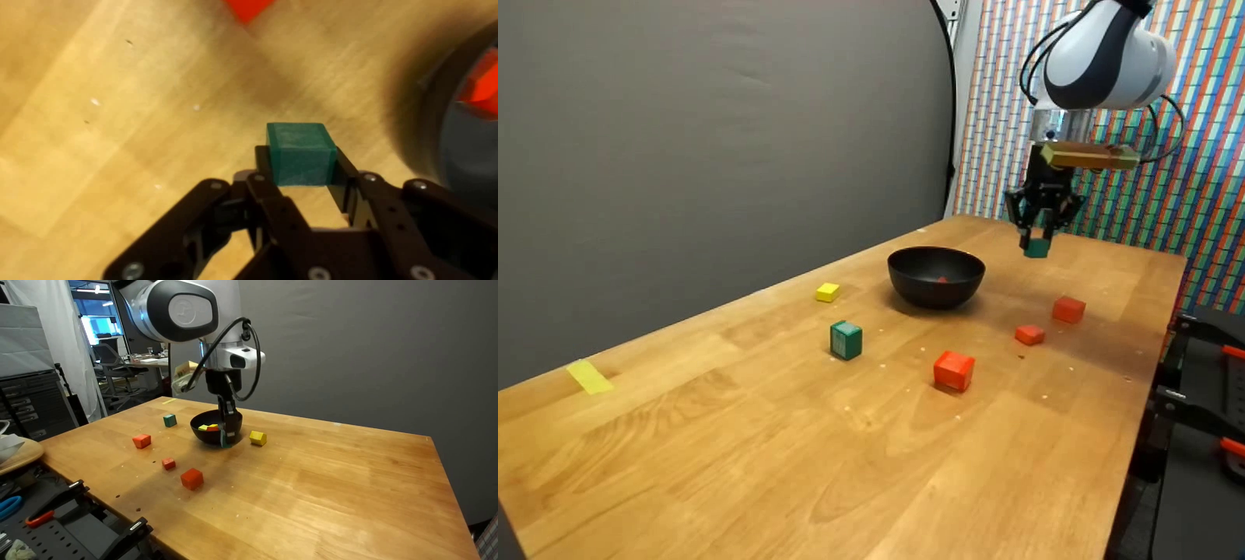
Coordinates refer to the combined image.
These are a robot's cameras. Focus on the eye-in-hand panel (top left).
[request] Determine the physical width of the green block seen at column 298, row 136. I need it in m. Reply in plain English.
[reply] To grasp the green block seen at column 298, row 136, the gripper must open about 0.035 m.
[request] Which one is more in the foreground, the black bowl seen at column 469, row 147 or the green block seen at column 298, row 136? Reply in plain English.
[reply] In the comparison between the black bowl seen at column 469, row 147 and the green block seen at column 298, row 136, the closer to the camera is the green block.
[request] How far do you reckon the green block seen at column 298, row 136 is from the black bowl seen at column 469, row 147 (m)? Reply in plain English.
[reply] A straight line from the green block seen at column 298, row 136 to the black bowl seen at column 469, row 147 would be 0.197 m long.
